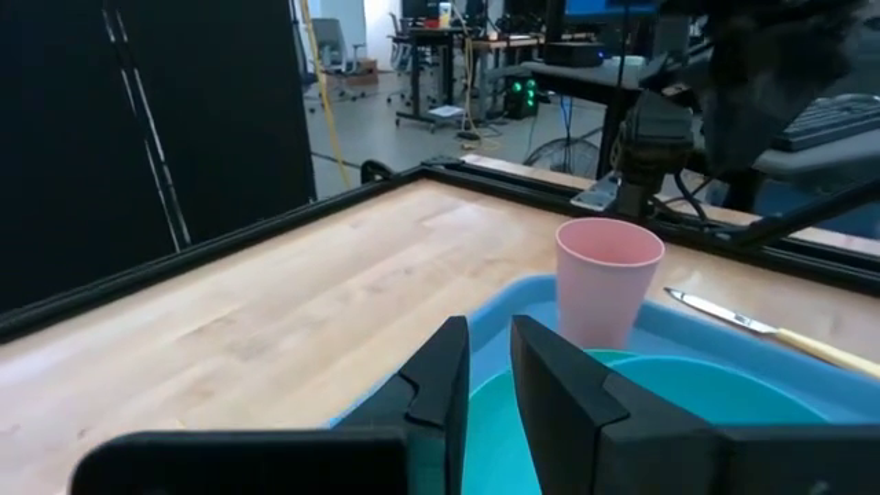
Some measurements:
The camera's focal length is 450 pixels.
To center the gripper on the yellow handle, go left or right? In the photo, the yellow handle is found to the right of the gripper.
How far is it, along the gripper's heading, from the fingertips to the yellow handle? Moving straight along its axis, the tool tip reaches the level of the yellow handle after 0.251 m.
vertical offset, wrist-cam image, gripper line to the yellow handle The TCP, moving up or down in the tool frame to center on the yellow handle, needs to go 0.157 m down.
